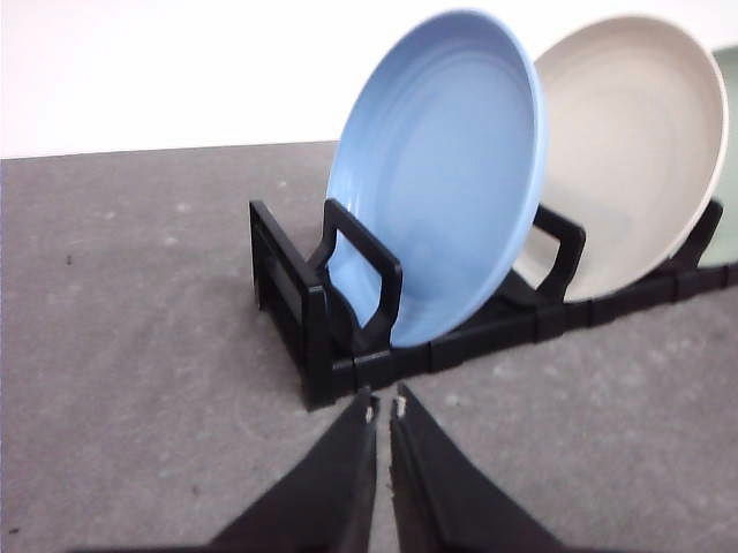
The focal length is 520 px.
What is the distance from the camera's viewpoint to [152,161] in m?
0.622

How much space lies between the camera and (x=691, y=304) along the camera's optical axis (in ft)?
1.363

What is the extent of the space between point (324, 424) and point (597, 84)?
316mm

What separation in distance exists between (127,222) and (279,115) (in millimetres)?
293

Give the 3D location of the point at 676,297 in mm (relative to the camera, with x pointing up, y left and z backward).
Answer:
(-18, -229, -413)

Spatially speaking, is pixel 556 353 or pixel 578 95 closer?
pixel 556 353

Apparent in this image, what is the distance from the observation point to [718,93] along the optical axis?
31.3 cm

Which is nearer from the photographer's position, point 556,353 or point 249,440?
point 249,440

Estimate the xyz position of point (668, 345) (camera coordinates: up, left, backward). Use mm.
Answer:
(-49, -198, -366)

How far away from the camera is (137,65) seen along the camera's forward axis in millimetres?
616

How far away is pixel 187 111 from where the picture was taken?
66.0cm

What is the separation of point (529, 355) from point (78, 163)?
1.805 ft

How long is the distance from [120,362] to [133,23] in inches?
17.92

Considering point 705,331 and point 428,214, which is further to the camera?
point 705,331

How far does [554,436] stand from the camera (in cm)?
28.5

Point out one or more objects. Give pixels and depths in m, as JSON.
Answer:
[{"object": "white plate", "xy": [640, 151], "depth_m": 0.364}, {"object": "blue plate", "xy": [444, 173], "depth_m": 0.327}]

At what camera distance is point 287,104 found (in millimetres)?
701

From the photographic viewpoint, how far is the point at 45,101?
23.59 inches
